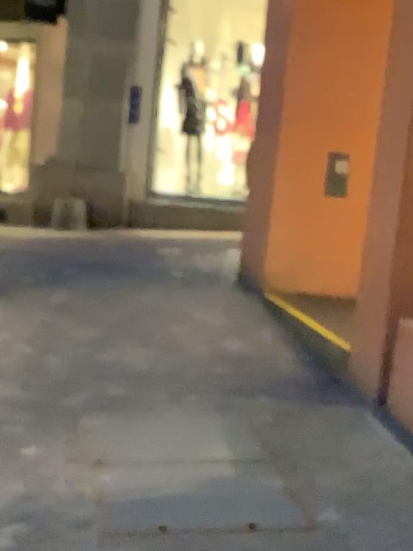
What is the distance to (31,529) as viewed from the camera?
11.7ft

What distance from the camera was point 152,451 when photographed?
172 inches

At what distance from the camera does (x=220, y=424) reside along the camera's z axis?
4.71 metres

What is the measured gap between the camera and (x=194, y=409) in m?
4.90
